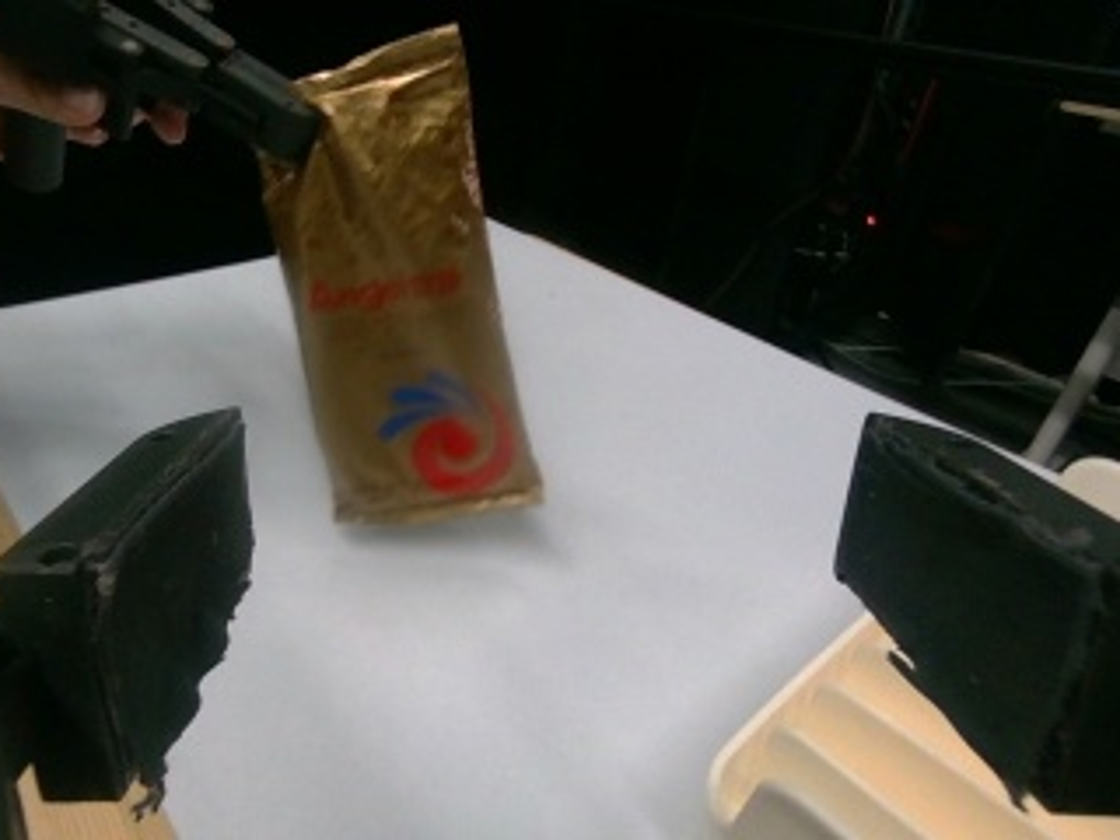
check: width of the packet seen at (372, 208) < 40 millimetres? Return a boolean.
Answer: False
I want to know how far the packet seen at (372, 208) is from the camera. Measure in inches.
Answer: The depth is 11 inches.
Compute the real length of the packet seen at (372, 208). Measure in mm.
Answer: 186 millimetres, roughly.
